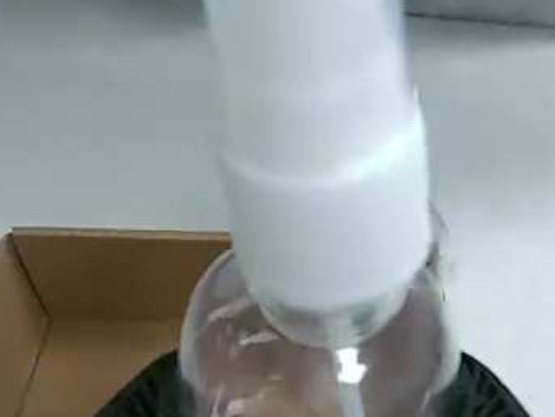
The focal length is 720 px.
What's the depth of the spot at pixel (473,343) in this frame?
0.283 metres

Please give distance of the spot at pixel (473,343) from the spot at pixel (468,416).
0.180 metres

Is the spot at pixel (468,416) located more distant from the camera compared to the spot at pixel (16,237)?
no

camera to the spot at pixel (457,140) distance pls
0.366 metres

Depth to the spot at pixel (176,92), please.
0.397 metres

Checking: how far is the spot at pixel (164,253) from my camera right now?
0.259 metres

